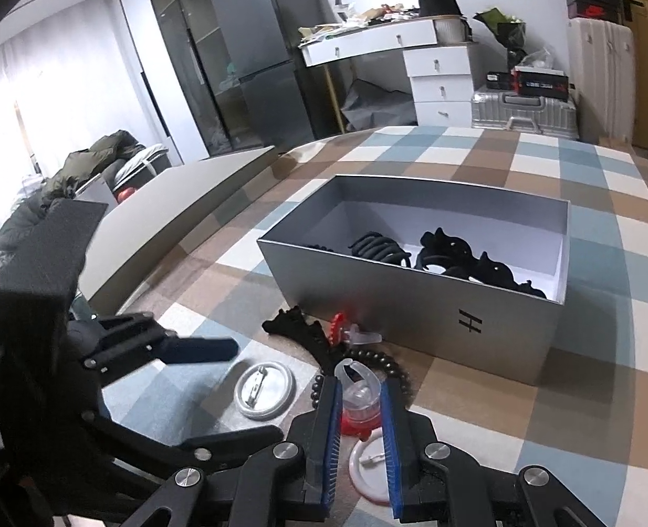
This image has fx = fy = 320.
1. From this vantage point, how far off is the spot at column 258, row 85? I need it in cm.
196.3
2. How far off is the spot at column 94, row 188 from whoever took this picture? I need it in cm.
101.9
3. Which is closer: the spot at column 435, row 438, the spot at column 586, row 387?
spot at column 435, row 438
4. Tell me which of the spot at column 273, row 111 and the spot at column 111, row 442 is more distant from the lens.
spot at column 273, row 111
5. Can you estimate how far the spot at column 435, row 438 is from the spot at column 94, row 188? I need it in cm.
138.2
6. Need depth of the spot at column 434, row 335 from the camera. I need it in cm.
16.4
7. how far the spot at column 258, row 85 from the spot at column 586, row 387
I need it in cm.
233.4
